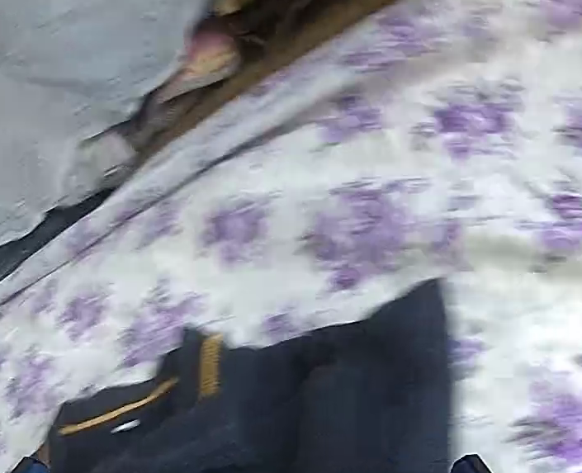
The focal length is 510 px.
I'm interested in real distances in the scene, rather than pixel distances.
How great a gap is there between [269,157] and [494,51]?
159 mm

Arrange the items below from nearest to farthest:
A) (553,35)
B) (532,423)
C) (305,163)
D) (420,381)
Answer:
(532,423) → (420,381) → (553,35) → (305,163)

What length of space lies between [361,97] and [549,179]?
0.136m

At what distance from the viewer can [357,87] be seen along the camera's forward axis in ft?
1.030

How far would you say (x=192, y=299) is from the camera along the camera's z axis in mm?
331

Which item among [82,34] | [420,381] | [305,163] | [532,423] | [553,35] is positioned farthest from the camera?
[82,34]

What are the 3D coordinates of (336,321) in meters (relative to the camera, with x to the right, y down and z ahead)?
(0.022, 0.041, 0.246)

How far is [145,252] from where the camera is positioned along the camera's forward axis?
368 millimetres

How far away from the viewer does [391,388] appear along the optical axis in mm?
178

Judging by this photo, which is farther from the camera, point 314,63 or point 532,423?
point 314,63

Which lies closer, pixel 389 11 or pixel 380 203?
pixel 380 203

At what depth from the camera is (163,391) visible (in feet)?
0.893

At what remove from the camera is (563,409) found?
0.476 feet

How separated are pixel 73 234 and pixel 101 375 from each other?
0.528 ft

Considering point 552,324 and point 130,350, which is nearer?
point 552,324

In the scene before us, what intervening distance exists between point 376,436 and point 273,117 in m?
0.230

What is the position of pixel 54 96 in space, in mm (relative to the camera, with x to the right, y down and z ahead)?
(-262, -167, 517)

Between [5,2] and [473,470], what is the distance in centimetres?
58.1

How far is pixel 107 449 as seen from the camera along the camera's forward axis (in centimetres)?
26.8

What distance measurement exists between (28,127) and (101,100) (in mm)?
102

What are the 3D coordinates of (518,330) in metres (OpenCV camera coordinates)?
(0.086, 0.033, 0.176)

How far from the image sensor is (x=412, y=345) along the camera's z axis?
18.4cm

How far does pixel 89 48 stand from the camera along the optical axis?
48.8 centimetres
